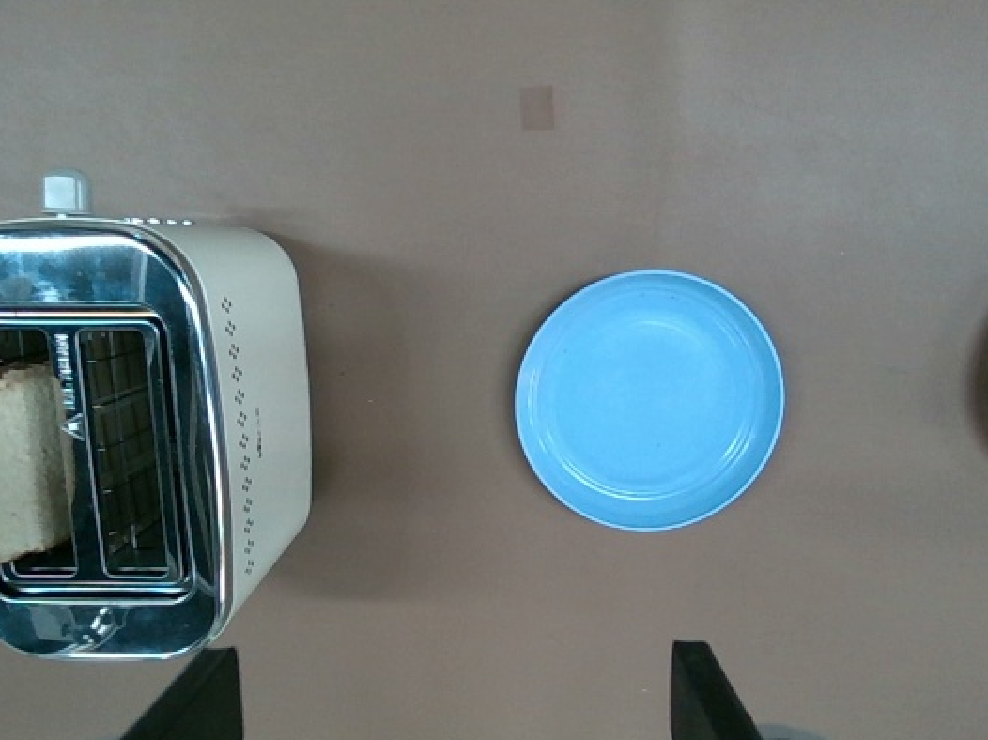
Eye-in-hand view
Pushing the plate near (648, 400) to the toaster moves it, in depth from the camera, closer
To be horizontally centred in the photo, the plate near (648, 400) would need to move left.
Compared with the jaws, the toaster is further to the left in the image.
